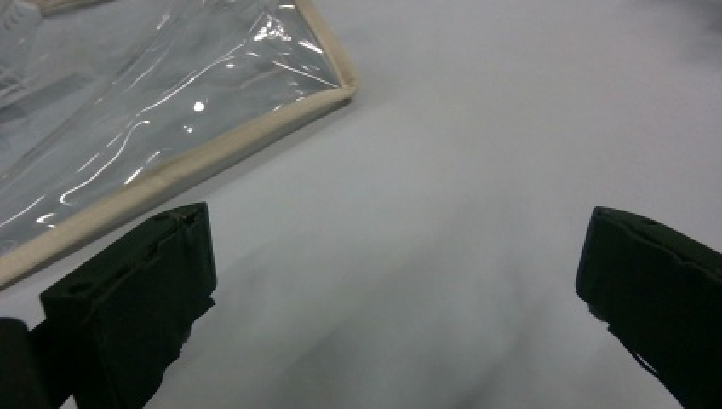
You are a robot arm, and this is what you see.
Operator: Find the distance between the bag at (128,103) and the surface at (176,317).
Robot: 17.9 cm
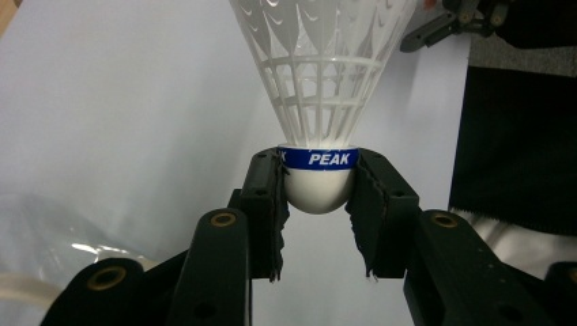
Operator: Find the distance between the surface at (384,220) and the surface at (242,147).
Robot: 23.9 cm
